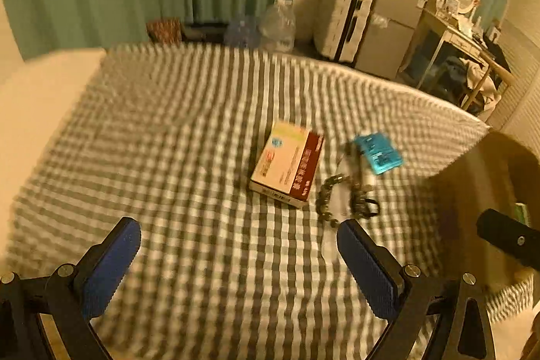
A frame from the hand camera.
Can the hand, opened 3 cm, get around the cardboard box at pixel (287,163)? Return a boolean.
false
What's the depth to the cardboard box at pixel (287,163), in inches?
The range from the camera to the cardboard box at pixel (287,163) is 11.6 in.
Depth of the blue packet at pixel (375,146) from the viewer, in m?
The range from the camera to the blue packet at pixel (375,146) is 0.326 m.
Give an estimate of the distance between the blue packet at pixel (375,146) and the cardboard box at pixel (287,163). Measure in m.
A straight line from the blue packet at pixel (375,146) to the cardboard box at pixel (287,163) would be 0.156 m long.
